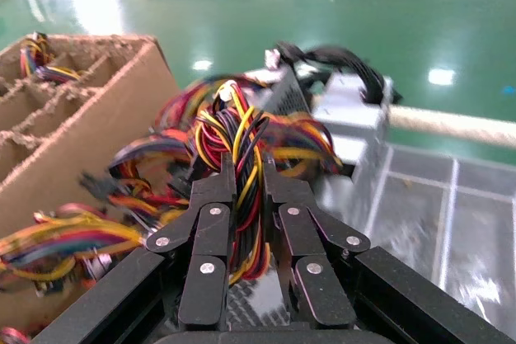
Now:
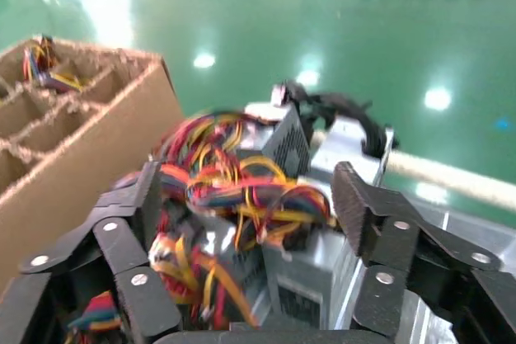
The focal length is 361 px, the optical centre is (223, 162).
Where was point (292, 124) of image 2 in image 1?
[290, 87]
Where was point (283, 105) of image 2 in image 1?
[279, 68]
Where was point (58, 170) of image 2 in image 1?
[61, 148]
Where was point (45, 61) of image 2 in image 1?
[42, 57]
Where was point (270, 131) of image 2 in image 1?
[269, 92]
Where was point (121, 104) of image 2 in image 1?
[118, 83]
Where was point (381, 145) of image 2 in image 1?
[379, 90]
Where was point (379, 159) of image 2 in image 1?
[379, 105]
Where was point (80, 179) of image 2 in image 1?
[84, 158]
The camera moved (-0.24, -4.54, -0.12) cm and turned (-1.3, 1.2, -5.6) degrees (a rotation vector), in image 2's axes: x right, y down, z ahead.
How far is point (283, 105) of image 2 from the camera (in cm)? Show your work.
Same point in image 1: (279, 68)
Lens distortion: small
Without the rotation = (279, 68) rotated by (1.3, -1.2, 5.6) degrees = (281, 65)
Shift in y = 65 − 105 = -40 px
Pixels from centre = 65 − 162 = -97 px
Depth = (focal length × move down − pixels from centre × move ahead) ÷ shift = (361 × (-4.54) − (-97) × (-0.12)) ÷ (-40) = (-1638.94 − 11.64) ÷ (-40) = -1650.58 ÷ (-40) = 41.3 cm
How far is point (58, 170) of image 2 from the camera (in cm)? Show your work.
Same point in image 1: (61, 148)
Lens distortion: small
Without the rotation = (61, 148) rotated by (1.3, -1.2, 5.6) degrees = (54, 123)
Shift in y = 123 − 170 = -47 px
Pixels from centre = 123 − 162 = -39 px
Depth = (focal length × move down − pixels from centre × move ahead) ÷ shift = (361 × (-4.54) − (-39) × (-0.12)) ÷ (-47) = (-1638.94 − 4.68) ÷ (-47) = -1643.62 ÷ (-47) = 35.0 cm
